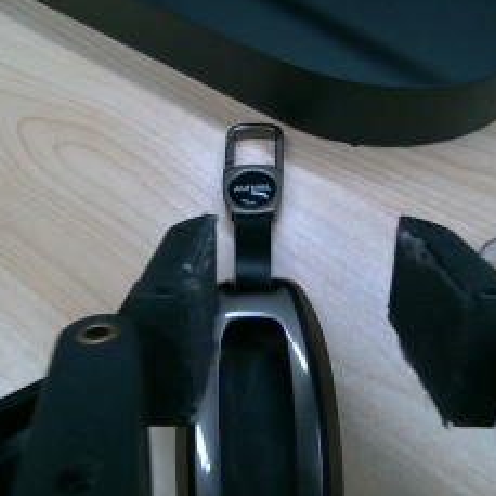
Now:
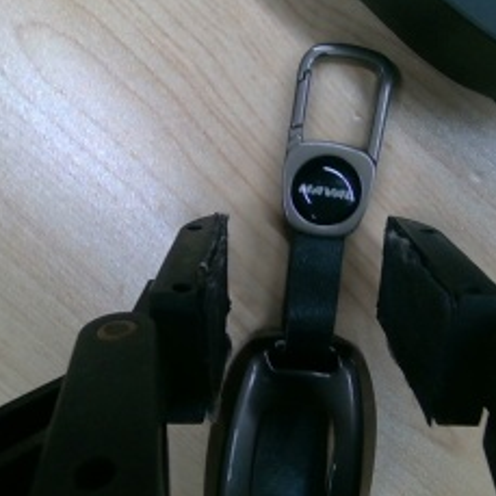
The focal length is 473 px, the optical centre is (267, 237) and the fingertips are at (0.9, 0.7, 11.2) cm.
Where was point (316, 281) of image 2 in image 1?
[255, 244]
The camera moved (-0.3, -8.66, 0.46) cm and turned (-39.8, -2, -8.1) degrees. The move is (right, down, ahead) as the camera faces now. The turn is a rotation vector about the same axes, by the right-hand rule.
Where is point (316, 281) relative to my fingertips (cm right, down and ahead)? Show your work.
In image 1: (255, 244)
Lens distortion: small
Corrected for the turn = (255, 244) rotated by (39.8, 2, 8.1) degrees = (299, -145)
Parallax in y = -145 - 281 = -426 px
Pixels from centre = -145 - 237 = -382 px
Depth = (focal length × move down - pixels from centre × move ahead) / parallax = (473 × (-8.66) - (-382) × 0.46) / (-426) = (-4096.18 - (-175.72)) / (-426) = -3920.46 / (-426) = 9.2 cm
Right of the camera = (x - centre x) × depth / focal length = (316 - 267) × 9.2 / 473 = 1.0 cm
Down from the camera = (y - centre y) × depth / focal length = (281 - 237) × 9.2 / 473 = 0.9 cm
Offset = (right, down, depth) - fingertips = (1.0, 0.9, 9.2) - (0.9, 0.7, 11.2) = (0.1, 0.2, -2.0) cm
Between the fingers? yes
